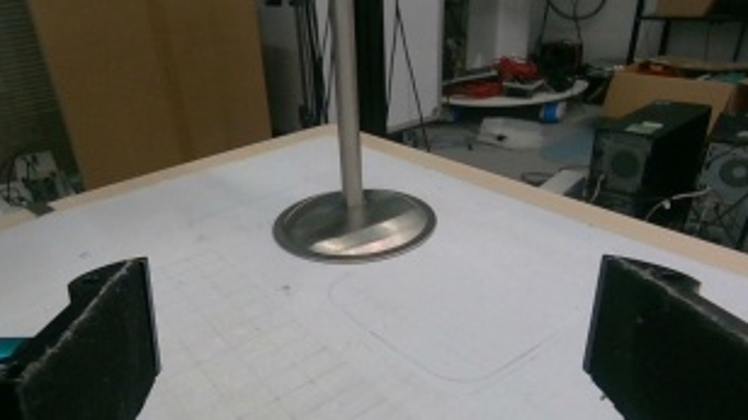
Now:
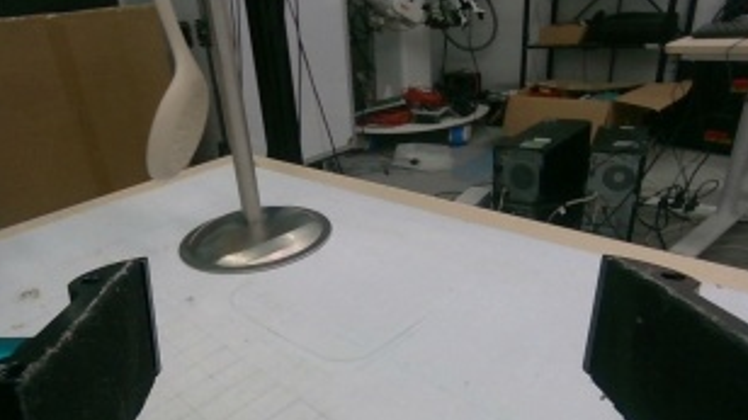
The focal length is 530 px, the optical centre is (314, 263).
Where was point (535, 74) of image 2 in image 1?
[646, 48]
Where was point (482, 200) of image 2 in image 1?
[574, 186]
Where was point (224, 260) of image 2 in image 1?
[319, 247]
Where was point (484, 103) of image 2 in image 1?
[584, 78]
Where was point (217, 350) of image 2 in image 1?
[317, 351]
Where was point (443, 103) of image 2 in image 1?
[538, 76]
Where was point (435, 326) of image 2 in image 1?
[562, 351]
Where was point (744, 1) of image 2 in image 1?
out of view
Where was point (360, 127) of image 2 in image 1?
[446, 97]
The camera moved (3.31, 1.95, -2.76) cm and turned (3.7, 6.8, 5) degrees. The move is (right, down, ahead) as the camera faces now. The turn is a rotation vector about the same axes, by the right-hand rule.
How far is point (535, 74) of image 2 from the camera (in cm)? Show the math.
Match in image 1: (646, 48)
Lens distortion: small
Corrected for the turn = (646, 48) rotated by (-3.7, -6.8, -5) degrees = (541, 76)
Disparity in x = 541 - 535 = 6 px, too small to triangulate
Depth by eye ≈ 348.3 cm
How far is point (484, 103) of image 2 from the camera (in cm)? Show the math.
Match in image 1: (584, 78)
Lens distortion: small
Corrected for the turn = (584, 78) rotated by (-3.7, -6.8, -5) degrees = (490, 105)
Disparity in x = 490 - 484 = 6 px, too small to triangulate
Depth by eye ≈ 343.4 cm
